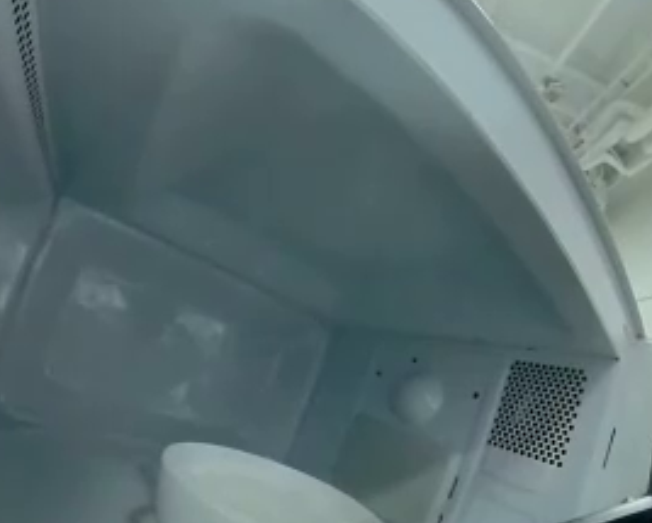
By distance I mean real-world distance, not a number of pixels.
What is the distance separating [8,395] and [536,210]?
0.333 meters

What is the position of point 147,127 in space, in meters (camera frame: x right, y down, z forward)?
(-0.071, -0.058, 0.143)

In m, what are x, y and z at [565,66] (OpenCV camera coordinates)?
(1.523, -1.310, 2.182)

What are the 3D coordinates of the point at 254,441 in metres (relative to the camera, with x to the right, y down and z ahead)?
(-0.068, 0.172, 0.318)

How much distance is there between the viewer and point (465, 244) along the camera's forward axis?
0.145 meters

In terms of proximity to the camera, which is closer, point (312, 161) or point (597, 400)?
point (312, 161)

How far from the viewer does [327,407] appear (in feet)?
1.063

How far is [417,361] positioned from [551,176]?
18.8cm

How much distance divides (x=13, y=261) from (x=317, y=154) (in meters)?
0.223

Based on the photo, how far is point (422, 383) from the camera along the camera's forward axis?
257 mm

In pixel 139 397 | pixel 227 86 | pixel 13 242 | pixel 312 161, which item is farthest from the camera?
pixel 139 397

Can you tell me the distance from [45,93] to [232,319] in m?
0.236

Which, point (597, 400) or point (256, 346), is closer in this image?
point (597, 400)

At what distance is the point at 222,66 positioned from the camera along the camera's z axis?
0.101m

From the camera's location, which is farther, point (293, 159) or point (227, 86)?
point (293, 159)

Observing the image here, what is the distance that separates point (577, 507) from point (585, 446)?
0.032 meters

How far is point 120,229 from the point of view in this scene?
0.889ft

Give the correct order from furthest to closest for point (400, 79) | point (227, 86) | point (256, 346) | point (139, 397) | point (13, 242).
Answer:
point (256, 346) → point (139, 397) → point (13, 242) → point (227, 86) → point (400, 79)

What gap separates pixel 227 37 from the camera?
90mm

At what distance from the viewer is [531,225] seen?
0.378 feet

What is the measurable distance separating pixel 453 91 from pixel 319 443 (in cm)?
30.2

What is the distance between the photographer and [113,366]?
0.852ft

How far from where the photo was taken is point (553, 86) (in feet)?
6.799
